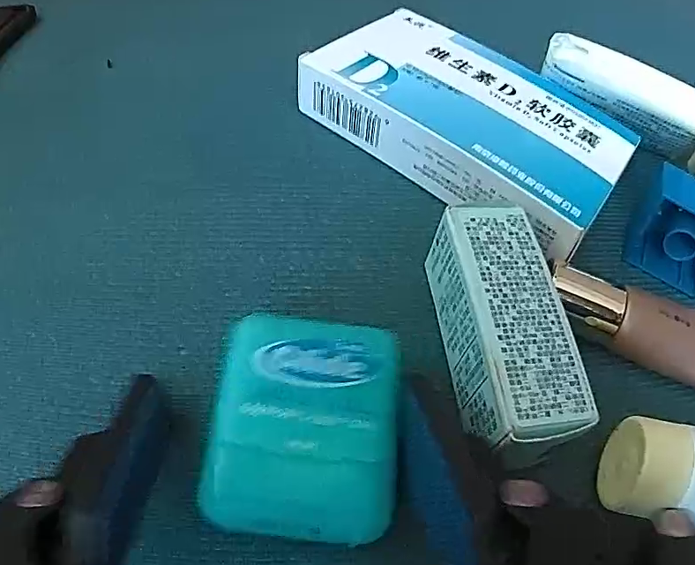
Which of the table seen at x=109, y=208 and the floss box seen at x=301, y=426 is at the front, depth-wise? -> The floss box
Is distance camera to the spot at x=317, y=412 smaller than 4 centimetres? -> Nope
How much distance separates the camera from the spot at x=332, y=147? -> About 18.3 centimetres
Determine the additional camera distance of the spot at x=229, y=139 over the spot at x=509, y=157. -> About 2.7 centimetres
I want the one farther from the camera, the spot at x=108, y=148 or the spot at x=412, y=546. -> The spot at x=108, y=148
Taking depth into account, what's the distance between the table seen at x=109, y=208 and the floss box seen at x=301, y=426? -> About 9.8 centimetres
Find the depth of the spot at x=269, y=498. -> About 9.9 centimetres
